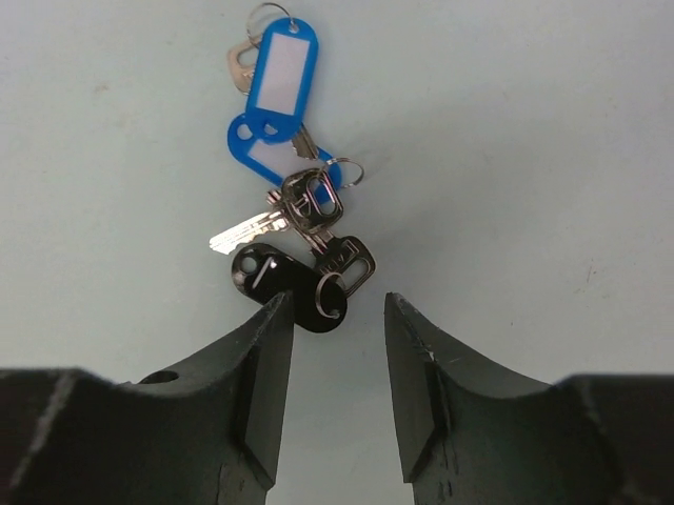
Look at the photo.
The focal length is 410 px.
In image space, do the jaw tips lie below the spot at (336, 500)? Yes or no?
No.

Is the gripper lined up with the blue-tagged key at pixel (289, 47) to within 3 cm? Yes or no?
no

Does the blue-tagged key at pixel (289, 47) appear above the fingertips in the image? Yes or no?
Yes.

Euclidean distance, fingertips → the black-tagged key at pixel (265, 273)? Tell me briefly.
That's about 3.2 cm.

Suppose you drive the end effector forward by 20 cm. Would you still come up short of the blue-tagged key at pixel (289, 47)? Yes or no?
no

